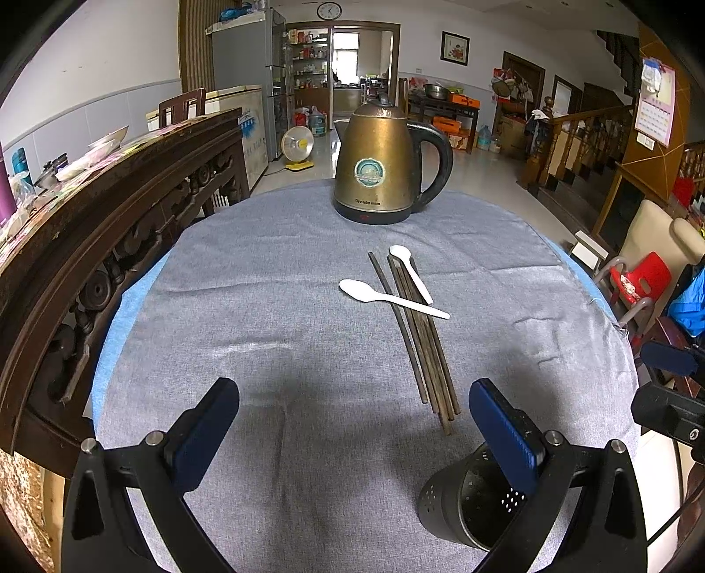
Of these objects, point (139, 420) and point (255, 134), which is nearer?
point (139, 420)

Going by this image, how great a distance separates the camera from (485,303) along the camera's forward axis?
36.4cm

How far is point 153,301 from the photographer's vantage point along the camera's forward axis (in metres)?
0.336

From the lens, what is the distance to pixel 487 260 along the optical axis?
43.4 centimetres

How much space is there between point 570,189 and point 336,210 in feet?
9.778

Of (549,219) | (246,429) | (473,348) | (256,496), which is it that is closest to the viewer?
(256,496)

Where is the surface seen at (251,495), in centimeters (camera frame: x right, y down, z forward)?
(-9.1, 17.6, 18.8)

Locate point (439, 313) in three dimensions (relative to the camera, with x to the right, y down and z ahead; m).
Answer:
(0.115, 0.015, 0.341)

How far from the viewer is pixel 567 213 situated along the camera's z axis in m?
1.944

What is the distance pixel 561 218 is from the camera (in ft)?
6.667

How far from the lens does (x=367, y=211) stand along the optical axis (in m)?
0.490

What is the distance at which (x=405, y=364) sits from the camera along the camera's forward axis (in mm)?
295

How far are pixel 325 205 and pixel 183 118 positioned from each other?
1.135 metres

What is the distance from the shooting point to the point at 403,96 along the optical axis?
10.836 feet

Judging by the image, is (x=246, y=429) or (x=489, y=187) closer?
(x=246, y=429)

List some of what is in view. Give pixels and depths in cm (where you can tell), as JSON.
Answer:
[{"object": "black perforated utensil holder", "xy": [467, 507]}, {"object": "carved dark wooden sideboard", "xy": [110, 212]}, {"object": "brass electric kettle", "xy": [384, 168], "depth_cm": 44.1}, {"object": "red chair", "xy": [639, 278]}, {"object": "round table", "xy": [220, 309], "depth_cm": 33.8}]

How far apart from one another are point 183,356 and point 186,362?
1.1cm

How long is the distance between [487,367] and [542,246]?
39.1 cm
